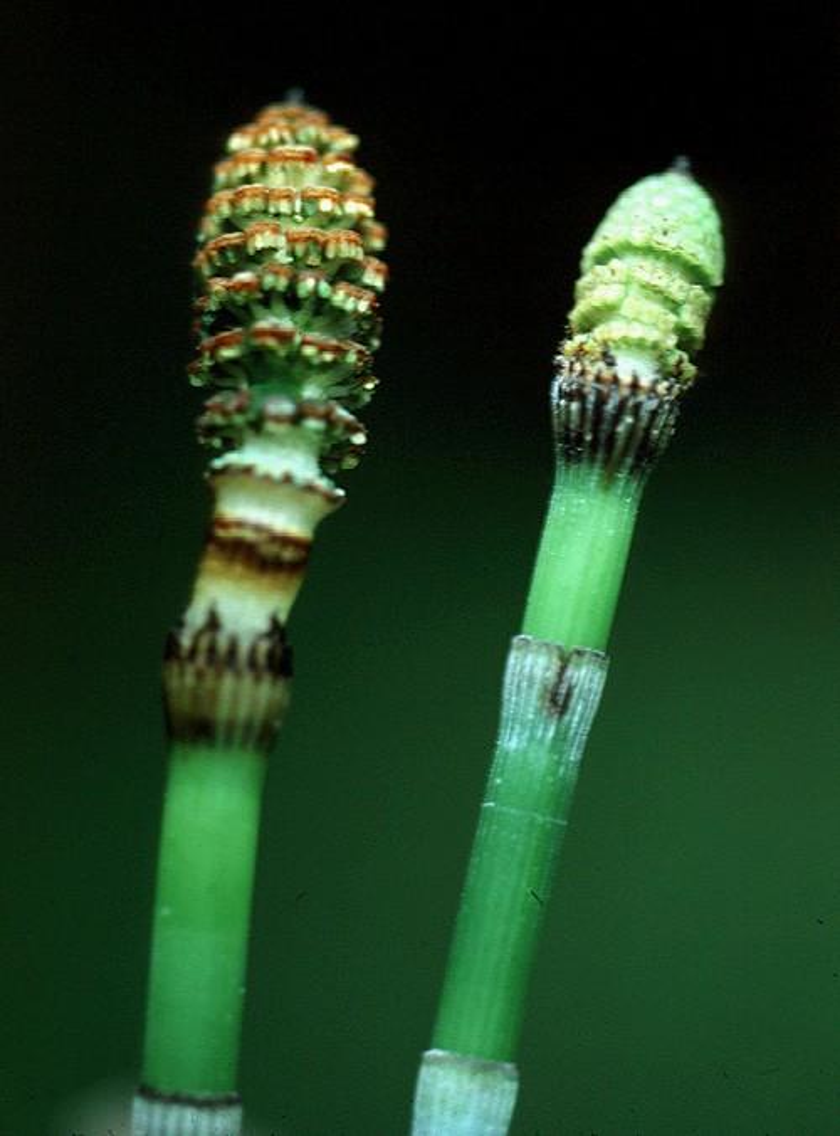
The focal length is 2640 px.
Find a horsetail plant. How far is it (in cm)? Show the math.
Position in the image: (567, 620)
Edge pixels: (452, 1131), (681, 163)
Size in pixels = √((681 − 452)² + (1131 − 163)²) = 995 px
True size ≈ 6.3 cm
Distance = focal length × true size / size in pixels = 2640 × 6.3 / 995 = 16.7 cm
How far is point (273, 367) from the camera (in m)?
0.16
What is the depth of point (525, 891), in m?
0.17
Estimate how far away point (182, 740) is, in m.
0.16
